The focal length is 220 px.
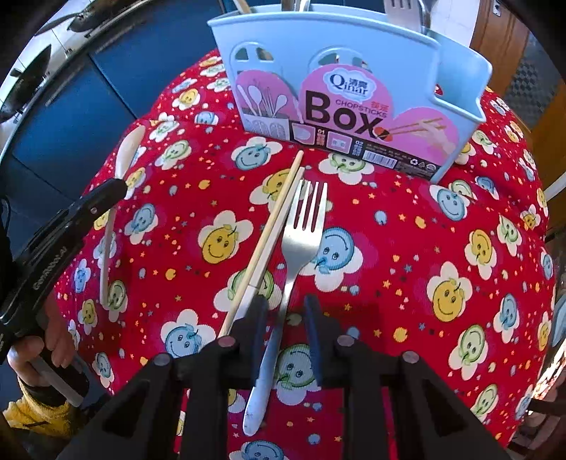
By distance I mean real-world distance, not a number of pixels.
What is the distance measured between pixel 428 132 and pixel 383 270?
0.317 ft

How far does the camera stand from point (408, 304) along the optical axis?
11.4 cm

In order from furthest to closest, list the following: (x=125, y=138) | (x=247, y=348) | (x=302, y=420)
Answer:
(x=125, y=138) > (x=302, y=420) > (x=247, y=348)

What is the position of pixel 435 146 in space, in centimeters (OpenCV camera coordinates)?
(10.4, -6.8, 11.1)

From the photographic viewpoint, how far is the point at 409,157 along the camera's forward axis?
0.13 metres

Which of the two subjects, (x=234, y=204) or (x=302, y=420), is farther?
(x=234, y=204)

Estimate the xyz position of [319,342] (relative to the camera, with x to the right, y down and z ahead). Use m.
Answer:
(0.015, 0.039, 0.081)

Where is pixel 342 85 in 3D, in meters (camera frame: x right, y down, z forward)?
(0.035, -0.096, 0.101)

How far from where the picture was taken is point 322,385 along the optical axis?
66 mm

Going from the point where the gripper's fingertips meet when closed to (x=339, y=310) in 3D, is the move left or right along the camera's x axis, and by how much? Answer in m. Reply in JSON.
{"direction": "right", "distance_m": 0.031}

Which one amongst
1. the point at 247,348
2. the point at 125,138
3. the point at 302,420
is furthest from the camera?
the point at 125,138

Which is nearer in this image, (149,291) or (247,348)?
(247,348)

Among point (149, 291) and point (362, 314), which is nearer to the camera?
point (362, 314)

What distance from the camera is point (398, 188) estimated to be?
0.14 meters

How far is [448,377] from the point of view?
0.301 ft

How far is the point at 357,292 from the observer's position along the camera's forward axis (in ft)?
0.39

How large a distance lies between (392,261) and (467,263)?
65 mm

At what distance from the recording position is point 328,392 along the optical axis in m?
0.10

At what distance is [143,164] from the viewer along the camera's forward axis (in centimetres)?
18.6

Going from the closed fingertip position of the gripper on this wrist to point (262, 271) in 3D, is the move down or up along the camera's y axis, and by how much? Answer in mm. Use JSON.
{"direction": "up", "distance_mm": 21}

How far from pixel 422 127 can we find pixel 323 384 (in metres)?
0.15

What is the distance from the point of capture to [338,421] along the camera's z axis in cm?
9.6

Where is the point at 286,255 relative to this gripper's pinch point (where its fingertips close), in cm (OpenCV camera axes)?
(0.0, -3.1, 0.4)

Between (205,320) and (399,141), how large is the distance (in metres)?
0.18

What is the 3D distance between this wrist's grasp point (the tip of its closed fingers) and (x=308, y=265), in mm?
28

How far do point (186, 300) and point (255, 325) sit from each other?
7.0 centimetres
